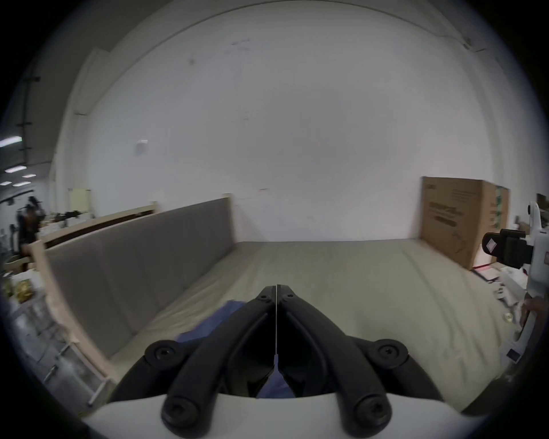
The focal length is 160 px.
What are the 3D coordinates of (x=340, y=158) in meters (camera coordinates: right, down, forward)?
(0.451, -0.425, 1.009)

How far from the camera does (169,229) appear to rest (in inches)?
22.74

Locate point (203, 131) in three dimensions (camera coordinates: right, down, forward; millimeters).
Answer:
(-580, -726, 1115)

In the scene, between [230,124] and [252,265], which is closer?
[252,265]

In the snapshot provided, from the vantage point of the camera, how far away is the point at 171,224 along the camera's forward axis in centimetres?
59.0

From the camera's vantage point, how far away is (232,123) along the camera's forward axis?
42.28 inches

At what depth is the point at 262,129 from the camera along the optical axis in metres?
1.053

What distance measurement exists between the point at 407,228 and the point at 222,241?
1379 millimetres

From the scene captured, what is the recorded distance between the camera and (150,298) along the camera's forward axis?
1.398 feet

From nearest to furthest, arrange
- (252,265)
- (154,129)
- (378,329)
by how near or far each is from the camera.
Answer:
(378,329), (252,265), (154,129)

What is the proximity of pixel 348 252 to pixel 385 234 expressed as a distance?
0.429m

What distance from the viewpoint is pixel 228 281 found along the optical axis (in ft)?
2.289

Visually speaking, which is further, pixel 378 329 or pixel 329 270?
pixel 329 270

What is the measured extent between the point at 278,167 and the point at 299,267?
68.8 cm

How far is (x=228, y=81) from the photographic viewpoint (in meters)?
0.987

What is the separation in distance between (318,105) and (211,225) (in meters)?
1.090

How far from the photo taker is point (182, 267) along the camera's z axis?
0.626 m
